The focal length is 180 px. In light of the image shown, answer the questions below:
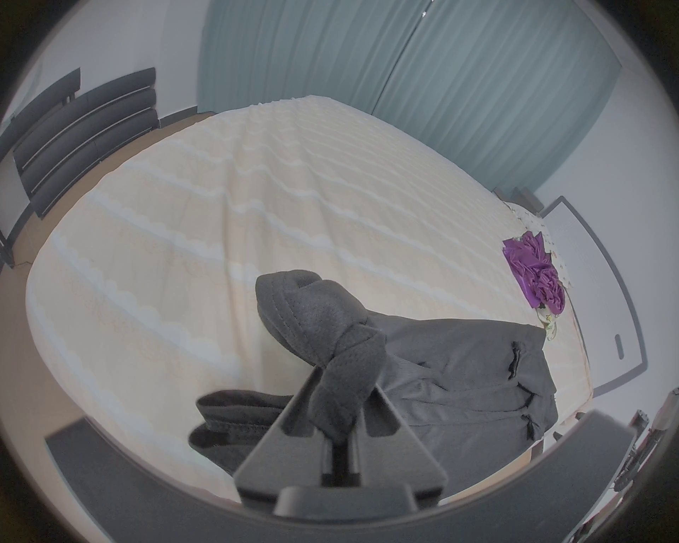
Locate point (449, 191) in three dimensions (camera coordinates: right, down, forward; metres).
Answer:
(0.366, -0.263, 0.516)

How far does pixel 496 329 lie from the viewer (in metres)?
0.206

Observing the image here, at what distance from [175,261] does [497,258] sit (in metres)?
0.632

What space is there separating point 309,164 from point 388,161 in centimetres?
27.0

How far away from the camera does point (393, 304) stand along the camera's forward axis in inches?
7.51

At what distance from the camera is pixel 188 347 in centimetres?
10.1

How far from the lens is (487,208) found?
66.8cm

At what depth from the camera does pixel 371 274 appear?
203 mm

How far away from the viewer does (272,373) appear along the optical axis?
0.379 ft

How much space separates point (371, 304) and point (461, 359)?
120 mm

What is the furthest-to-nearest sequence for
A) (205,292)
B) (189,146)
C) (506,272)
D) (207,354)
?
(506,272), (189,146), (205,292), (207,354)

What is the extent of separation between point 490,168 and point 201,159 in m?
1.979

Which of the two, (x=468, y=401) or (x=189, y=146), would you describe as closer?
(x=468, y=401)

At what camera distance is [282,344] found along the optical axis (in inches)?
4.94

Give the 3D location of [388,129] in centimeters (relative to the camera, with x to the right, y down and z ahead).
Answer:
(25.5, -71.8, 76.9)

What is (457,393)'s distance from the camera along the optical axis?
145 mm

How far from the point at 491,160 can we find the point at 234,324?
6.519 ft

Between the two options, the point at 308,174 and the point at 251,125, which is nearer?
the point at 308,174

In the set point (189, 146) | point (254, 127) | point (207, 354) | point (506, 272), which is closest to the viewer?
point (207, 354)

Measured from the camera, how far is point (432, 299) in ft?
0.708

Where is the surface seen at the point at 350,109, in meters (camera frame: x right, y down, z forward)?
(0.071, -0.896, 0.806)

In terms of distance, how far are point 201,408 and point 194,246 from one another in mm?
136

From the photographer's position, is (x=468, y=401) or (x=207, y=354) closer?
(x=207, y=354)
